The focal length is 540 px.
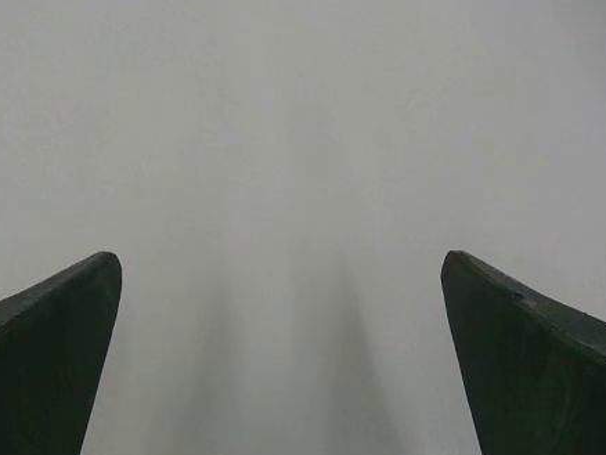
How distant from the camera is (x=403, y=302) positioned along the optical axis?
9.24 inches

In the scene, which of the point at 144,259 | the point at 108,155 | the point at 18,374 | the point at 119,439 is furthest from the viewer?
the point at 108,155

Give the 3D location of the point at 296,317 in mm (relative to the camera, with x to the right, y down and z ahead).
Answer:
(-3, 37, 230)

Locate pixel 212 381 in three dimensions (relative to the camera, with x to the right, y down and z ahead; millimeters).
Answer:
(-36, 60, 216)

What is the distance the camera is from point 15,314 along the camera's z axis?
0.100 m

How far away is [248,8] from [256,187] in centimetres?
12.9

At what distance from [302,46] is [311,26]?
0.017 m

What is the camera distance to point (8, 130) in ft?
0.889

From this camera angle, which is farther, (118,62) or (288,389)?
(118,62)

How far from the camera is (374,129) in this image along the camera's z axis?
0.279 meters

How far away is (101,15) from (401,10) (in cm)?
18.2

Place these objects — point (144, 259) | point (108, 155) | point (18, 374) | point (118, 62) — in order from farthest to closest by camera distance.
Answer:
point (118, 62) → point (108, 155) → point (144, 259) → point (18, 374)

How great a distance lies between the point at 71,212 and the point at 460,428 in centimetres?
19.1

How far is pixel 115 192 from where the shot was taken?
0.838 ft

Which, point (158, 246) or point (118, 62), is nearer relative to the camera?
point (158, 246)

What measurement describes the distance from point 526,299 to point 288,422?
126 mm

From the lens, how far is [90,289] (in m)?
0.130

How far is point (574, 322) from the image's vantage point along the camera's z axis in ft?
0.323

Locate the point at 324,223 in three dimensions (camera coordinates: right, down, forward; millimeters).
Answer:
(10, -2, 252)

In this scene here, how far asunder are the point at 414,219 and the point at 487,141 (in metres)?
0.063

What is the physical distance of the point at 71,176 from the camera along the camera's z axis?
259 mm

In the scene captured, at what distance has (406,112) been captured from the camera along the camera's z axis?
28.5 centimetres

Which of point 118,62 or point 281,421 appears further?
point 118,62
